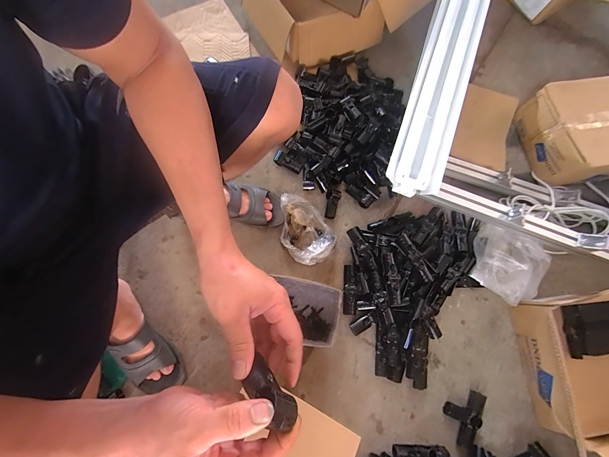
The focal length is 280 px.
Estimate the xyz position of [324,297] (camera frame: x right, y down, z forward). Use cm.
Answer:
(5.4, 18.4, 75.0)

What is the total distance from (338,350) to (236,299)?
54.4 centimetres

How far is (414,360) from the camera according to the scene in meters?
0.703

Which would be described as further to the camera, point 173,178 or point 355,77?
point 355,77

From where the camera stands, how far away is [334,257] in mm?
780

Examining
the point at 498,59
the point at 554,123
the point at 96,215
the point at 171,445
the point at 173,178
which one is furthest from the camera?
the point at 498,59

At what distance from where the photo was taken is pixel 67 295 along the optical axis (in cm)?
39.7

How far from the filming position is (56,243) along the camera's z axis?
39.9cm

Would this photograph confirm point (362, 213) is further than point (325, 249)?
Yes

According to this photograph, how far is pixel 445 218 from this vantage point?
82.8cm

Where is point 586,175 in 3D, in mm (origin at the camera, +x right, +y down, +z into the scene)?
(839, -157, 838)

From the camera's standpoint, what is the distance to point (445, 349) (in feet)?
2.490

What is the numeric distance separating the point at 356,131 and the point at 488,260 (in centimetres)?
49.3

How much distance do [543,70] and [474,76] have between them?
24.1cm

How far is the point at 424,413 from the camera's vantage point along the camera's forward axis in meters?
0.717

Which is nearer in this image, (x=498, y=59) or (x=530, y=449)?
(x=530, y=449)

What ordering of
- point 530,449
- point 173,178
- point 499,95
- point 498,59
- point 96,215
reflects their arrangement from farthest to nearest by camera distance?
point 498,59
point 499,95
point 530,449
point 96,215
point 173,178

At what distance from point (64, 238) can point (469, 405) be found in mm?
937

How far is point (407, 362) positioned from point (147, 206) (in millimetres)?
679

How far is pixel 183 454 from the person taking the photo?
0.229 meters

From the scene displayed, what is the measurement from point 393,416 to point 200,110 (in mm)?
792

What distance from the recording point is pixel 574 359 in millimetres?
698

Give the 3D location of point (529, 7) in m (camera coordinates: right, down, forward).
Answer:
(0.865, -0.848, 1.083)
